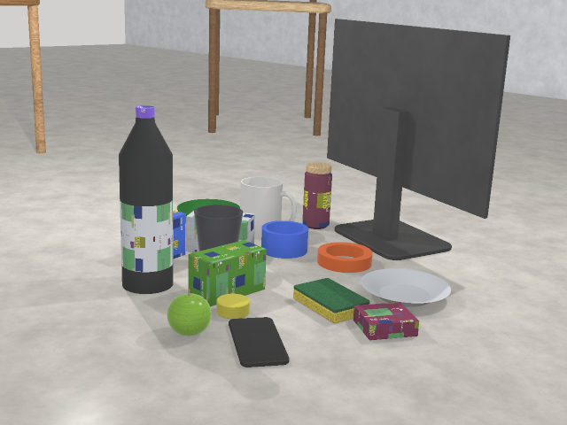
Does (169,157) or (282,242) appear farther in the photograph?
(282,242)

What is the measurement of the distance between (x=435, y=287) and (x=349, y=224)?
1.220 feet

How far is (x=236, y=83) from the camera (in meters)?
4.013

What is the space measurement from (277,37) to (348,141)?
12.067 feet

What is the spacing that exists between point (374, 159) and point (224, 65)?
347.0 cm

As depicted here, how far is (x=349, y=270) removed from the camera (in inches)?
54.01

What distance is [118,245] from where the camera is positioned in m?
1.466

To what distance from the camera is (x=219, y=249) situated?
1248mm

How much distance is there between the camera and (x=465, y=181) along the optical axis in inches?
53.06

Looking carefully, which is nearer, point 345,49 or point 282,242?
point 282,242

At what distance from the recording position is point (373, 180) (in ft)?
6.765

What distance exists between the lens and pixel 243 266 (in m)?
1.232

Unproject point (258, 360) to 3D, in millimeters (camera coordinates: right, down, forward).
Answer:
(-35, 206, 1018)

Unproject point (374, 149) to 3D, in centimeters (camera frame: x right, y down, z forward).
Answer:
(19.5, -13.6, 157.8)

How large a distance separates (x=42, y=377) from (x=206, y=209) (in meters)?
0.498

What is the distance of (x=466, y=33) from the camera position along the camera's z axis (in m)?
1.304

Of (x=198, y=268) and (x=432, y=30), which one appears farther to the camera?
(x=432, y=30)

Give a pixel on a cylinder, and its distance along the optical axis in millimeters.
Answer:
[233, 306], 1156 millimeters
